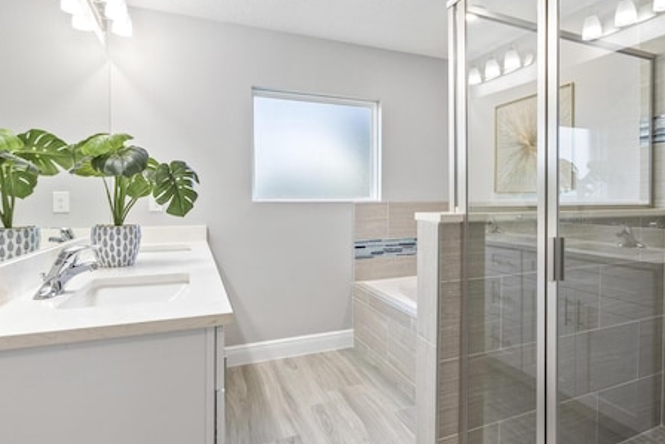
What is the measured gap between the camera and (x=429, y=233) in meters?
1.47

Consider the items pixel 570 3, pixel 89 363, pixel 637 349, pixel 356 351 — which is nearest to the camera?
pixel 89 363

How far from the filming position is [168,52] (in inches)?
104

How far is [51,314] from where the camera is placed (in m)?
0.97

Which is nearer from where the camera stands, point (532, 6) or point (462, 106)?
point (532, 6)

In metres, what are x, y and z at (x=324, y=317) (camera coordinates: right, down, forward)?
(-0.04, 0.71, 2.99)

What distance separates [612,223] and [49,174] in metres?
2.01

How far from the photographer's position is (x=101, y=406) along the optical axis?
86 cm

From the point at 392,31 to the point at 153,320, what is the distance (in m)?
2.60

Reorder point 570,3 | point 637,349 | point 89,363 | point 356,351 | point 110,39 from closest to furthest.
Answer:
point 89,363, point 570,3, point 637,349, point 110,39, point 356,351

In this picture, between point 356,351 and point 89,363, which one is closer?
point 89,363

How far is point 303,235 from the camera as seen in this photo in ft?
9.67

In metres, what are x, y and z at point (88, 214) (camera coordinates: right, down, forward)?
(-1.08, -0.03, 1.90)

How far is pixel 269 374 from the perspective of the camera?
261 centimetres

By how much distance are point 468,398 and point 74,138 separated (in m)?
1.95

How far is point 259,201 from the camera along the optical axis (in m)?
2.87

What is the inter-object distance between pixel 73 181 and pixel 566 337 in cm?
200

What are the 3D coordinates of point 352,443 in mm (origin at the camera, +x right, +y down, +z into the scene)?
(103, 1023, 1828)

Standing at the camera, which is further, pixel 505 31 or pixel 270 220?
pixel 270 220

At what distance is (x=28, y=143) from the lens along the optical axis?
4.71 feet

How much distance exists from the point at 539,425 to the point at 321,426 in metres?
1.12

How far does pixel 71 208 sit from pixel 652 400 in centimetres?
242

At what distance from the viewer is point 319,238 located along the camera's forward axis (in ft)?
9.79
